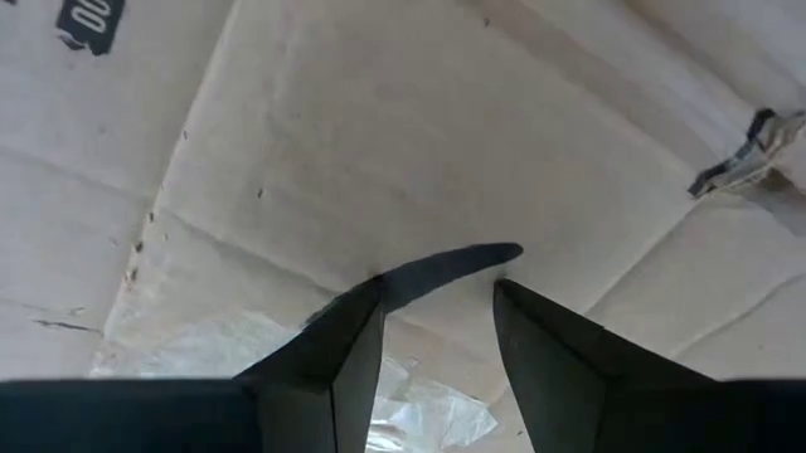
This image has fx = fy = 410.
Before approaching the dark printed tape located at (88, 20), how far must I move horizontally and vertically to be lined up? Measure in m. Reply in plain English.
Correction is 0.073 m left and 0.067 m up.

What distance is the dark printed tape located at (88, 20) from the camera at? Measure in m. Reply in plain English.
0.080 m from the camera.

